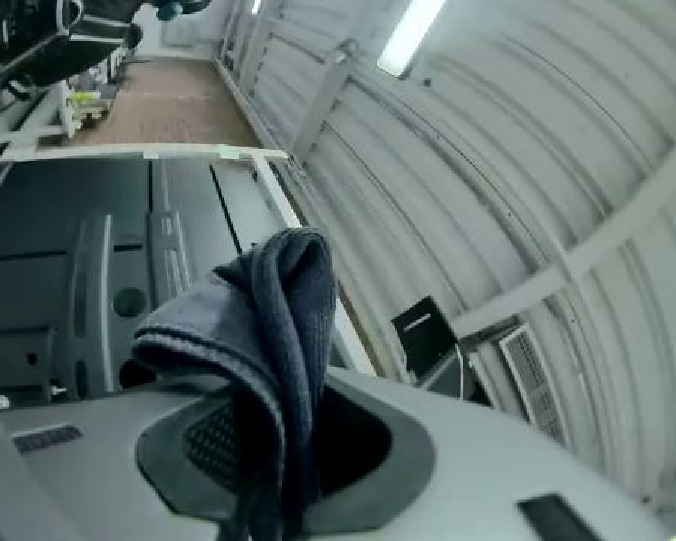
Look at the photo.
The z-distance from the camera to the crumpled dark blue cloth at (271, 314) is 3.0 inches.
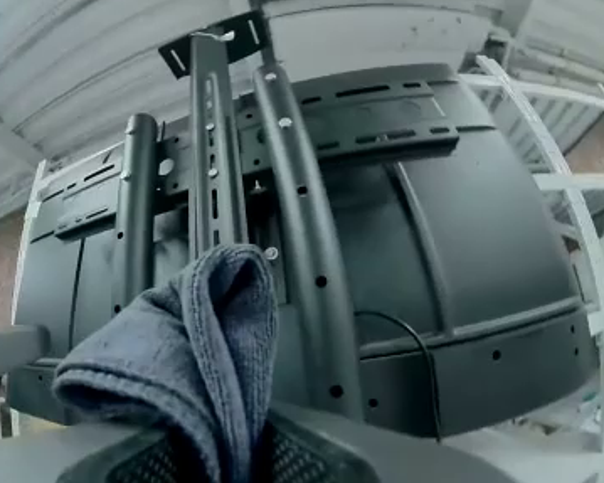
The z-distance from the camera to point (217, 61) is 16.7 inches.
